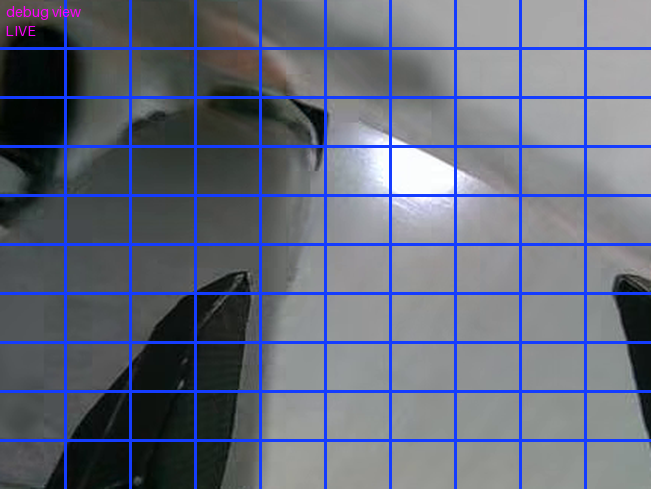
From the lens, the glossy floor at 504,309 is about 25.9 inches away.
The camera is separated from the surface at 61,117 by 23.6 inches.
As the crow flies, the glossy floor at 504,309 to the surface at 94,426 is 24.7 inches.
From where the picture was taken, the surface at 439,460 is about 28.0 inches away.
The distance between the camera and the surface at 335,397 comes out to 27.1 inches.
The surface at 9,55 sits 22.8 inches from the camera.
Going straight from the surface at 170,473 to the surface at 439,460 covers 27.0 inches.
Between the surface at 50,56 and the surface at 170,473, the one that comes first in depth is the surface at 170,473.
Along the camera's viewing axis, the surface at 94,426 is 2.8 inches out.
